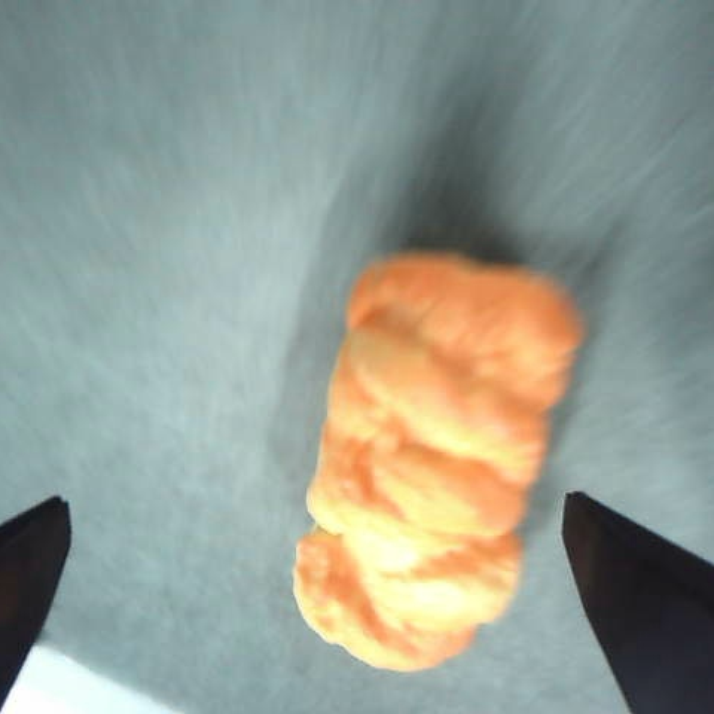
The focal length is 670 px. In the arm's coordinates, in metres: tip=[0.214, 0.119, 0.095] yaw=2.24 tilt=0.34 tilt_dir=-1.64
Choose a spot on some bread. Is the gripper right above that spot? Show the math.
Bread: pixel (438, 454)
Spot straight below the gripper: (360, 455)
Error right in the picture ≈ 0.019 m
Error up in the picture ≈ 0.003 m
Picture right, in the arm's axes = (cos(yaw), sin(yaw)) = (cos(2.24), sin(2.24)) = (-0.620, 0.784)
Picture up, in the arm's axes = (-sin(yaw), cos(yaw)) = (-0.784, -0.620)
Move = error right × picture right + error up × picture up = 0.019 × (-0.620, 0.784) + 0.003 × (-0.784, -0.620) = (-0.014, 0.013) m
Target = tip + move = (0.214, 0.119) + (-0.014, 0.013) = (0.200, 0.132) m
Distance to move = √((-0.014)² + 0.013²) = 0.019 m
Lined up (within 0.02 m)? 0.019 < 0.02, so yes
